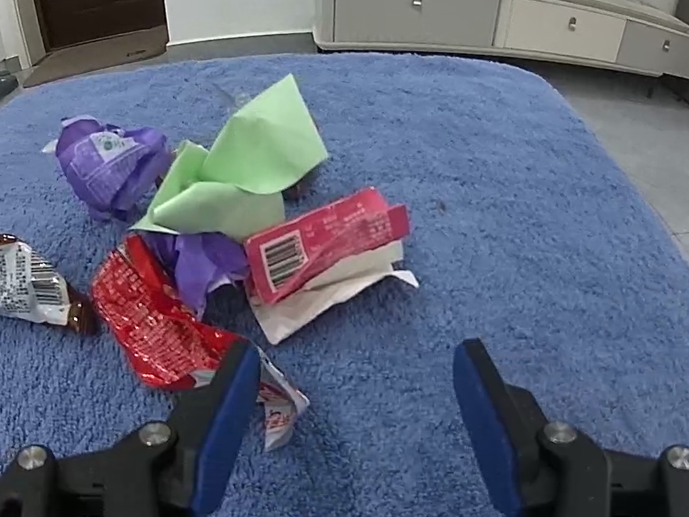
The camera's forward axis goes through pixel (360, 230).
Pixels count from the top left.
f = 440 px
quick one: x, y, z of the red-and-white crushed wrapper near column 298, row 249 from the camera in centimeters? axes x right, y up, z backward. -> (-2.4, -0.7, -17.9)
